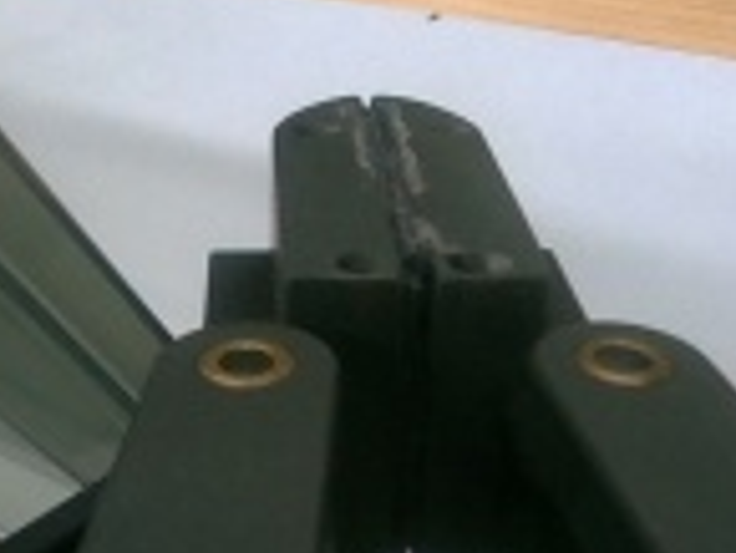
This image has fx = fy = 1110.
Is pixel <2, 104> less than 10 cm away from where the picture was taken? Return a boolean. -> False
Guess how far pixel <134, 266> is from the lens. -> 27.3 cm
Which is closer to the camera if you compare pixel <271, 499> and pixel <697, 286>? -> Pixel <271, 499>
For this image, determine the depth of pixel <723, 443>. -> 7.0 cm
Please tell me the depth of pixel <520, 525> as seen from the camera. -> 8.3 cm
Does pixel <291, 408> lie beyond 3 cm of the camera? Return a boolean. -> True
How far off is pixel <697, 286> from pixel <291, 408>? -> 17.8 cm
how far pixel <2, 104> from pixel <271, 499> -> 29.5 cm
